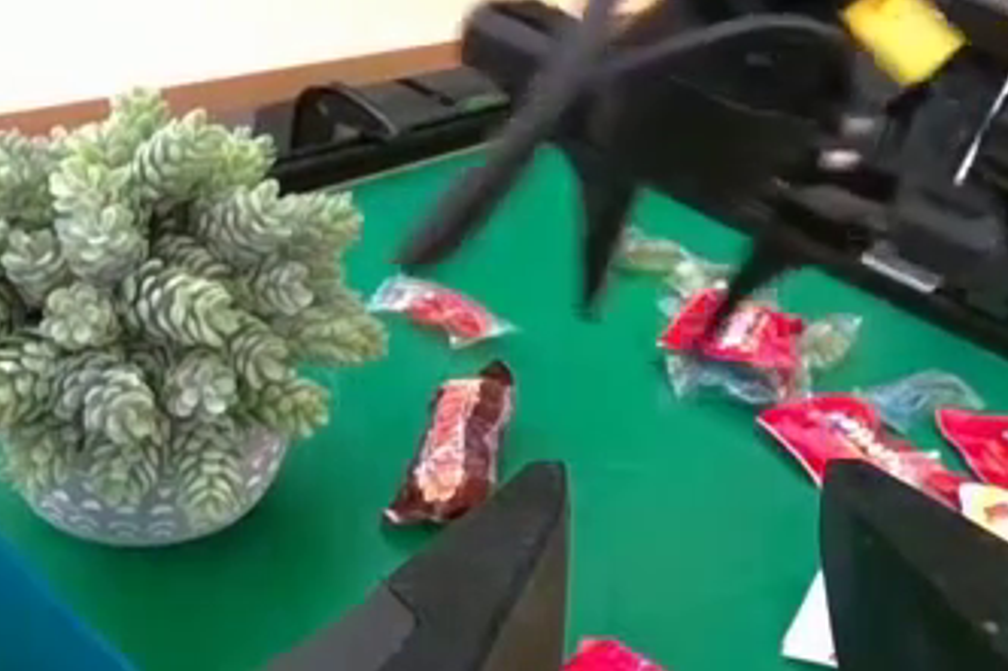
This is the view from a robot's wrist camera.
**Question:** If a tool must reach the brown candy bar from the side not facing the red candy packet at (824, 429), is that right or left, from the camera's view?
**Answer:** left

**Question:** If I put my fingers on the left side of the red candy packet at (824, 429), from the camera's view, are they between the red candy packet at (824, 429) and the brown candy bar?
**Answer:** yes

